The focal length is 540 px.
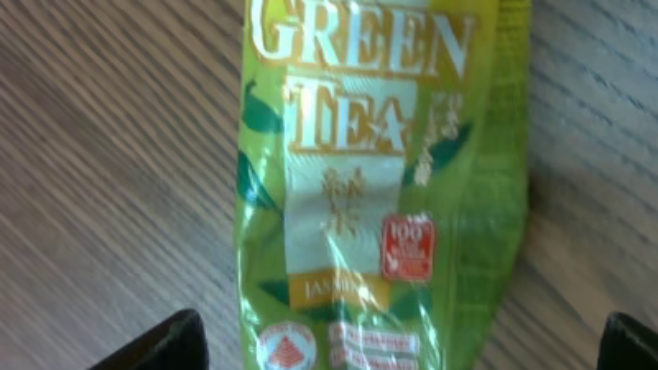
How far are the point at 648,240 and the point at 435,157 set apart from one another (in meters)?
0.074

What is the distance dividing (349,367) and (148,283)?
0.089 metres

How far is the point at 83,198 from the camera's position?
188 millimetres

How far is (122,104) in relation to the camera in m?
0.175

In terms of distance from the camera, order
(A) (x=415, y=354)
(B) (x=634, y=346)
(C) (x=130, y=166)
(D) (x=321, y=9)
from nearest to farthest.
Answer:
(B) (x=634, y=346) → (D) (x=321, y=9) → (A) (x=415, y=354) → (C) (x=130, y=166)

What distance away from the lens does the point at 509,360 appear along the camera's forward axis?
0.155 metres

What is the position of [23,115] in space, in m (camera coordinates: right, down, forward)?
(-0.099, -0.023, 0.188)

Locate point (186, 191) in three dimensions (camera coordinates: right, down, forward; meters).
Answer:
(-0.044, 0.002, 0.175)

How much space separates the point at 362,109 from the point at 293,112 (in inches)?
0.52

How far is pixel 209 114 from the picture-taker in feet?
0.547

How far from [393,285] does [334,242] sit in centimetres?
1.6

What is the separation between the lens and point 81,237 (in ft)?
0.630

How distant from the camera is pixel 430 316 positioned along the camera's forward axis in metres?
0.118

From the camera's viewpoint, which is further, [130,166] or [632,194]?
[130,166]

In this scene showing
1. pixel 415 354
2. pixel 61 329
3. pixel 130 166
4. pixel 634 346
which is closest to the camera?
pixel 634 346

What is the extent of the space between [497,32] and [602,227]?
71 millimetres

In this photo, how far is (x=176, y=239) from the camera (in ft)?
0.593

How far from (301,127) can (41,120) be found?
0.396ft

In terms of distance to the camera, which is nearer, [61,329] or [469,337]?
[469,337]

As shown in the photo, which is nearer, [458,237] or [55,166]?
[458,237]

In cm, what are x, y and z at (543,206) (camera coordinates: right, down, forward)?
(5.9, 0.6, 14.2)

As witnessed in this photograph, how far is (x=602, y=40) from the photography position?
0.416 ft

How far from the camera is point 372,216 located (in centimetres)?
11.1
